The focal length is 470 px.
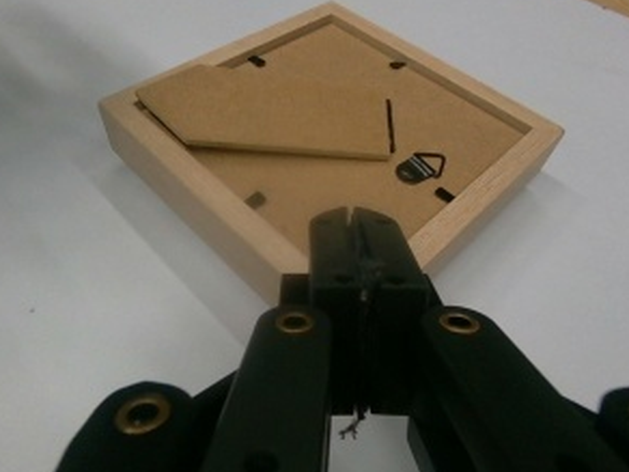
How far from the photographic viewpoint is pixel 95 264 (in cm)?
15.6

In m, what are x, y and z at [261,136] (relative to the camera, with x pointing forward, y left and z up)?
(0.154, 0.018, 0.033)

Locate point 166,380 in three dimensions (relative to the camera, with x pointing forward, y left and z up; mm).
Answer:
(135, 43, -42)

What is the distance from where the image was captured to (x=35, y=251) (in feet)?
0.515

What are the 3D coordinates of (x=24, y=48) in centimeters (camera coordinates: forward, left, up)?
(22.6, 14.4, 9.3)

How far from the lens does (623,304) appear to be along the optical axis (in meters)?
0.164

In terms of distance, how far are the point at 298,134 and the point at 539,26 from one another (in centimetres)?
20.9

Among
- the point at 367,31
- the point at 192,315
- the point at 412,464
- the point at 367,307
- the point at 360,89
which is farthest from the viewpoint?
the point at 367,31

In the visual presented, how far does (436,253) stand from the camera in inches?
5.26

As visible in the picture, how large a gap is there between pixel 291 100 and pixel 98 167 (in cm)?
8.2

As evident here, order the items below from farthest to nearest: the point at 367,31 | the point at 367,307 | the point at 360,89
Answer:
the point at 367,31 > the point at 360,89 > the point at 367,307

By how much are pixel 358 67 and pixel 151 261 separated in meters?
0.112

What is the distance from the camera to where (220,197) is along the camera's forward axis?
14.0cm

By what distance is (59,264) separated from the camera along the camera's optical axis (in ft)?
0.507

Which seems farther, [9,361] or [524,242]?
[524,242]

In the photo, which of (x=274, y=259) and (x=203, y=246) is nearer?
(x=274, y=259)

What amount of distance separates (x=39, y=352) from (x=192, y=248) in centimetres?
5.6

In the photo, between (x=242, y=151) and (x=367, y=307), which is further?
(x=242, y=151)

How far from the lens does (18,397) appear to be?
128mm

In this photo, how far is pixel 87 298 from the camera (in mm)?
148

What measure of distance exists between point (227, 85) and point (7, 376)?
0.115 metres

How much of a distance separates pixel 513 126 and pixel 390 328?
0.435 feet

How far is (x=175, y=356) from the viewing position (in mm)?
140
